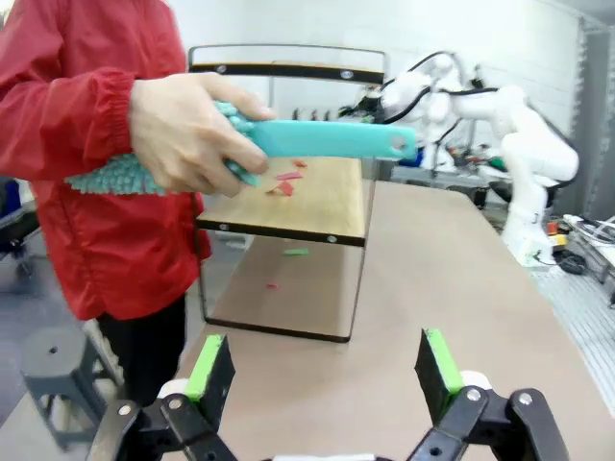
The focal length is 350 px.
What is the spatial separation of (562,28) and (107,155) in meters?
4.01

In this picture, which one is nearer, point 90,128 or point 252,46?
point 90,128

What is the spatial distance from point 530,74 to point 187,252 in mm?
3459

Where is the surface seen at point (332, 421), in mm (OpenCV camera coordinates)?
(21, 201, 344)

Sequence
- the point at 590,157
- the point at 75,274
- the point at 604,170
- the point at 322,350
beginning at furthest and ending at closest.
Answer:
the point at 590,157 > the point at 604,170 > the point at 75,274 > the point at 322,350

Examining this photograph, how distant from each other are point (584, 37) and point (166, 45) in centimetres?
396.1

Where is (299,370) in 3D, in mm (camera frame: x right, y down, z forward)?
(-17, 165, 410)

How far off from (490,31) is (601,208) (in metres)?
1.98

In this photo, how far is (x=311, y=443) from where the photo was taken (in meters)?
0.32

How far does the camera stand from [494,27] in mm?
2487

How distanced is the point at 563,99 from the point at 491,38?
3.389 ft

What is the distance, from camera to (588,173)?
2.62m

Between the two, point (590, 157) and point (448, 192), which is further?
point (590, 157)

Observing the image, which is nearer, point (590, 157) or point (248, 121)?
point (248, 121)

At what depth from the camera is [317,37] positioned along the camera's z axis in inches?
102.85

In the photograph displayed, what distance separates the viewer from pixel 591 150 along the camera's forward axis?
2565 mm

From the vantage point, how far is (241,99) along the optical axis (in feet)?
0.85

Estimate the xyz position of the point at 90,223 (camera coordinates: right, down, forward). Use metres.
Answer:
(-0.347, -0.020, 0.468)

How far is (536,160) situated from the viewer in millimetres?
862

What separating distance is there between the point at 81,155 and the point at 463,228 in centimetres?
84.7

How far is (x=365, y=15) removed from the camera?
99.62 inches

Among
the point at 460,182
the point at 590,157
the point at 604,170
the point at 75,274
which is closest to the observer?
the point at 75,274

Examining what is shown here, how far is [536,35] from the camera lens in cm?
247.1
